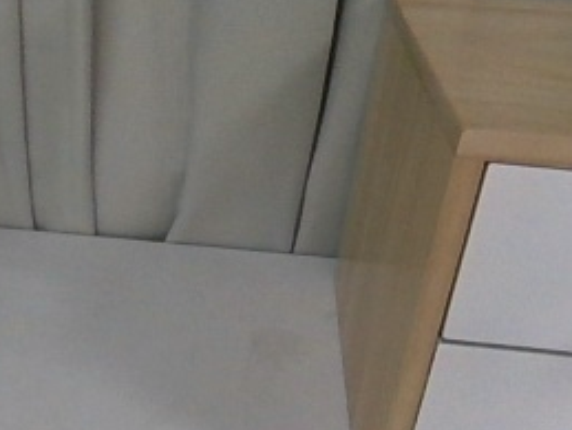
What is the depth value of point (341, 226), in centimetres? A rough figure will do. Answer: 68
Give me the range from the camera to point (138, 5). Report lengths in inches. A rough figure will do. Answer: 24
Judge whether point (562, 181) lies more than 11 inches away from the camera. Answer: yes
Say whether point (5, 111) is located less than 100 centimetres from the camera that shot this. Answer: yes
